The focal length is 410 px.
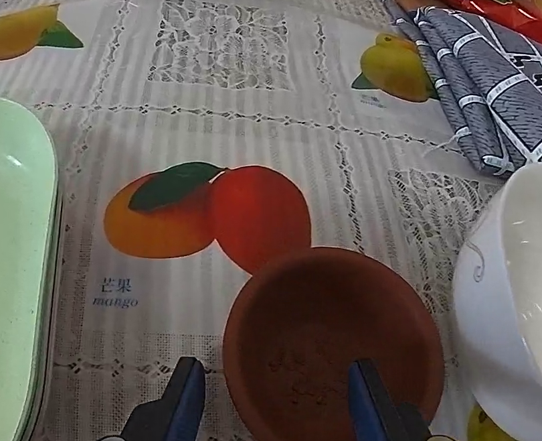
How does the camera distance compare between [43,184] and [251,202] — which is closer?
[43,184]

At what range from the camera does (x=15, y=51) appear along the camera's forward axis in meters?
0.192

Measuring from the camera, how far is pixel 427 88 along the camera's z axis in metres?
0.258

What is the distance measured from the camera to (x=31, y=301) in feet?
0.381

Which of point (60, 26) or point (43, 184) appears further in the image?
point (60, 26)

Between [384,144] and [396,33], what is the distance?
0.137 m

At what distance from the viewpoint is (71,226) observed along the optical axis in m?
0.149

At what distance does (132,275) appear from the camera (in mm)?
144

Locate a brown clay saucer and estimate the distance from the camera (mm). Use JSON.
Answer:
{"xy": [332, 358], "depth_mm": 136}

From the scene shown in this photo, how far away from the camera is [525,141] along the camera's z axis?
0.616 feet

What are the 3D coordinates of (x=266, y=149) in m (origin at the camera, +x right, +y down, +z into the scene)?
(-0.002, -0.033, 0.191)

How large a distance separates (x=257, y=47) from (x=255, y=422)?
205 millimetres

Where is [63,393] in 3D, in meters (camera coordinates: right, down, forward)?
(-0.070, 0.056, 0.116)

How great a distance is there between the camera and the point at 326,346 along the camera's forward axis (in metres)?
0.137

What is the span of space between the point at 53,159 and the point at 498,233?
0.459 feet

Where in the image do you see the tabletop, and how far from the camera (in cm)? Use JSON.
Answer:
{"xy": [216, 66], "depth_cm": 21.6}

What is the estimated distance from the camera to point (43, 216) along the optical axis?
110 millimetres

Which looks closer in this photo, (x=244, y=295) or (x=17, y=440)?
(x=17, y=440)

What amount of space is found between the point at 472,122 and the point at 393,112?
0.155 feet
